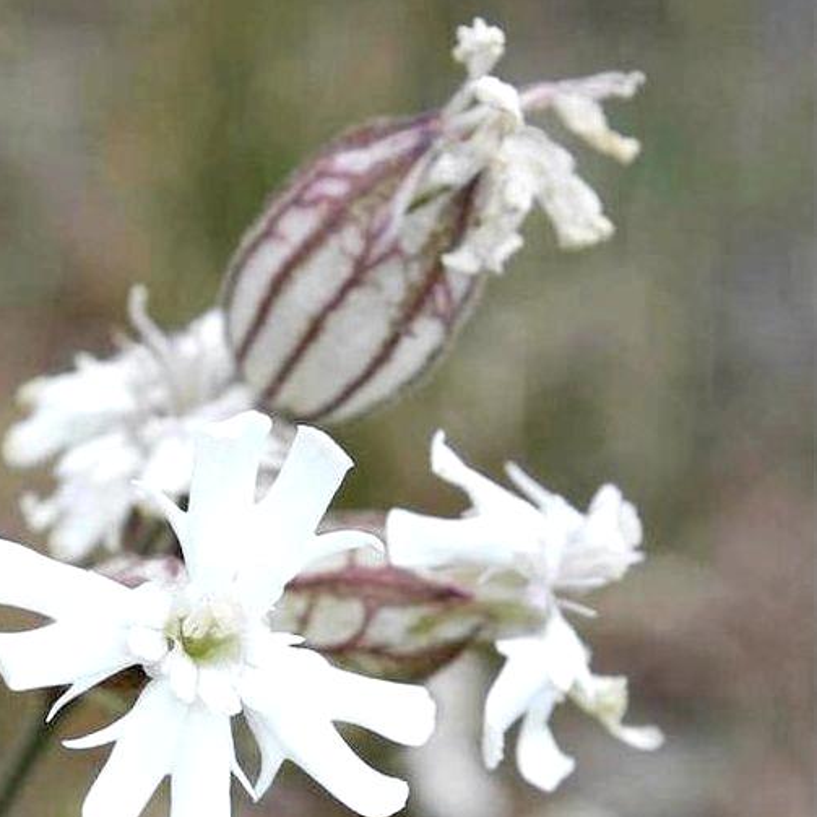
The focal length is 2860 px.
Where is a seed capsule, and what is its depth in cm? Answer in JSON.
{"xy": [408, 234], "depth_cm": 13.3}
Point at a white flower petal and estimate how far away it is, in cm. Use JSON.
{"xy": [291, 515], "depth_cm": 12.3}
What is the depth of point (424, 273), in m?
0.134
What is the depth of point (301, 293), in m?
0.136
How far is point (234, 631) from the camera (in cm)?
12.4
